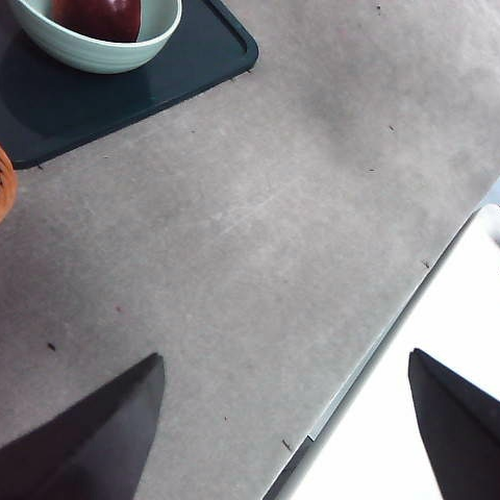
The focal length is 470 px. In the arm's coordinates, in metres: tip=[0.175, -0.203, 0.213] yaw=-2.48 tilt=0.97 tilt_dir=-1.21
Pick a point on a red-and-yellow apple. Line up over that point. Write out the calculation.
Red-and-yellow apple: at (103, 20)
Going straight down, the gripper lands at: (157, 464)
Gap right in the picture: about -0.089 m
Gap up in the picture: about 0.275 m
Picture right, in the arm's axes = (cos(yaw), sin(yaw)) = (cos(-2.48), sin(-2.48)) = (-0.789, -0.614)
Picture up, in the arm's axes = (-sin(yaw), cos(yaw)) = (0.614, -0.789)
Move = gap right * picture right + gap up * picture up = -0.089 * (-0.789, -0.614) + 0.275 * (0.614, -0.789) = (0.239, -0.162) m
New position = tip + move = (0.175, -0.203) + (0.239, -0.162) = (0.414, -0.365) m
Distance to move = sqrt(0.239^2 + (-0.162)^2) = 0.289 m
Lined up to begin with (within 0.02 m)? 0.289 >= 0.02, so no
